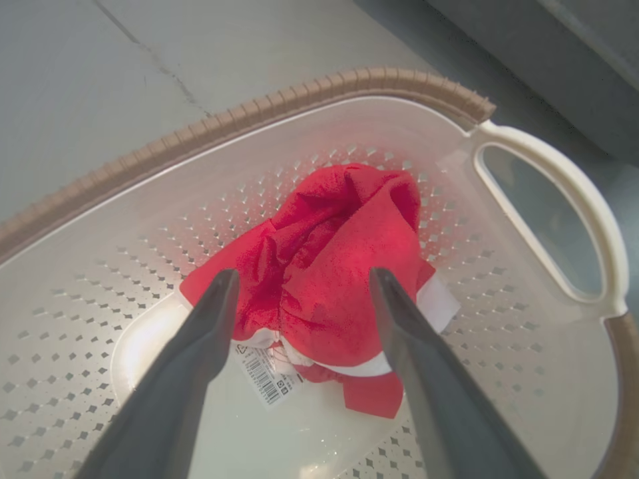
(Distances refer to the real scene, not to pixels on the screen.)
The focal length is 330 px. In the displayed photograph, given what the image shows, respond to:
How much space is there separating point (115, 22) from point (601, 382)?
1.669ft

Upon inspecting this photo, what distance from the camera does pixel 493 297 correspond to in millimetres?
187

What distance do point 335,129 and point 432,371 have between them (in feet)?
0.525

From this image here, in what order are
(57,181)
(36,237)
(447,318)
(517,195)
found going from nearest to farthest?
(36,237), (447,318), (57,181), (517,195)

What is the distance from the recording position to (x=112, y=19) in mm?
352

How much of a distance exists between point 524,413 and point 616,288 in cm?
8.1

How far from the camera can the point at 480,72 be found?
400mm

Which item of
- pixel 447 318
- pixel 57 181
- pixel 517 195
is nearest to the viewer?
pixel 447 318

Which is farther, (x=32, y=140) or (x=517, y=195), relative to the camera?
(x=517, y=195)

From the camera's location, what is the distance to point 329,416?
0.783 feet

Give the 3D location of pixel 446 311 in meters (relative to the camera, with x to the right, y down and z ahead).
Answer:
(0.084, 0.048, 0.213)

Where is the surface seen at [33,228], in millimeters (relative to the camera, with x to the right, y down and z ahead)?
(-142, -6, 154)

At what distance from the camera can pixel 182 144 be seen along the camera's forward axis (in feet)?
0.539

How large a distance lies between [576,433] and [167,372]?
0.563 feet

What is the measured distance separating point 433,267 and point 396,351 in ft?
0.477

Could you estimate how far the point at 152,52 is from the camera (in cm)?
35.1

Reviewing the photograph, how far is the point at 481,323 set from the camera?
19.7 cm

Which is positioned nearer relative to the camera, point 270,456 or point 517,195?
point 270,456

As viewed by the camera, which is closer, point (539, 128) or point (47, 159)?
point (47, 159)

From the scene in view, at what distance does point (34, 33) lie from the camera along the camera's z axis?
0.332 m

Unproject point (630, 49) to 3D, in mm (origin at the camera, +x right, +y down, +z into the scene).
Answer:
(233, -143, 240)

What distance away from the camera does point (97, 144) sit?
1.032 ft

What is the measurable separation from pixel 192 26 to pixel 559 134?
0.434 m
